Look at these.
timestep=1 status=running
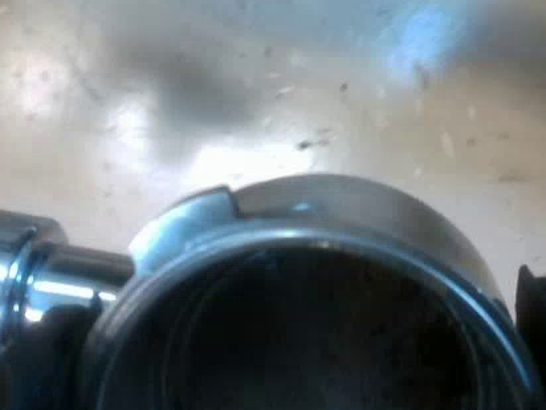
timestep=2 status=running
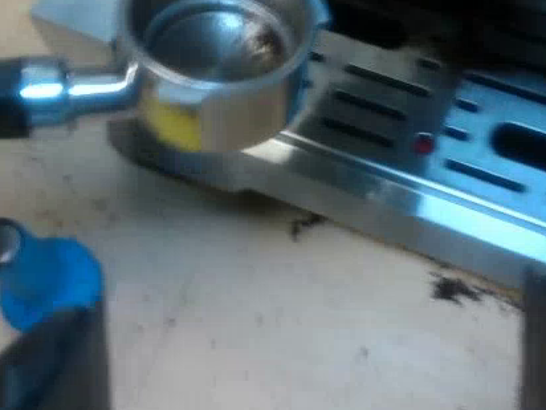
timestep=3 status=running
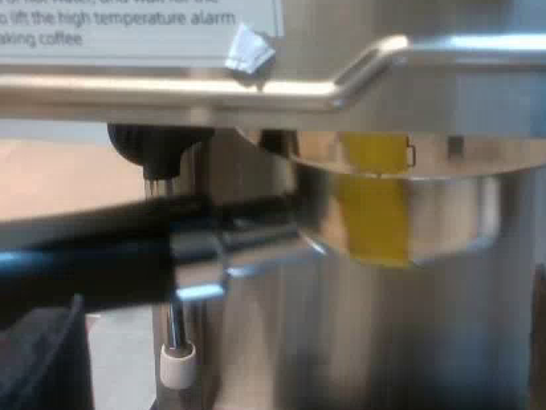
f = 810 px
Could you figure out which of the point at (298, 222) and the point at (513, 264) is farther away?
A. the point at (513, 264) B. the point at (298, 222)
A. the point at (513, 264)

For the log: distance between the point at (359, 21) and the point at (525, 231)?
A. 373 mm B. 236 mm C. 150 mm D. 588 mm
C. 150 mm

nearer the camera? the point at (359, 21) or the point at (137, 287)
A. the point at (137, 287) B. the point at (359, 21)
B. the point at (359, 21)

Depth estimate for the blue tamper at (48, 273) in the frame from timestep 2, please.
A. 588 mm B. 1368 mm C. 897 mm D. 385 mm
D. 385 mm

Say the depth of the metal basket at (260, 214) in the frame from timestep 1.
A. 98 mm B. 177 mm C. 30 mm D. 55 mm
A. 98 mm

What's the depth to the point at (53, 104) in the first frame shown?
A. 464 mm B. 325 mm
B. 325 mm

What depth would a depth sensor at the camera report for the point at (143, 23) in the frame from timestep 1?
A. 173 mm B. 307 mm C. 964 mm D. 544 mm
B. 307 mm

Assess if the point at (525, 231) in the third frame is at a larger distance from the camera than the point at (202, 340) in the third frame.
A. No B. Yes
A. No

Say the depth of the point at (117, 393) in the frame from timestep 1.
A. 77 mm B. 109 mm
B. 109 mm

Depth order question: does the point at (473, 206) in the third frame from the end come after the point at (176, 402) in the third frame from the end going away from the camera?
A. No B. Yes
B. Yes

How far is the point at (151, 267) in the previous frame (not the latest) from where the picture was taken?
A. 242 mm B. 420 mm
B. 420 mm

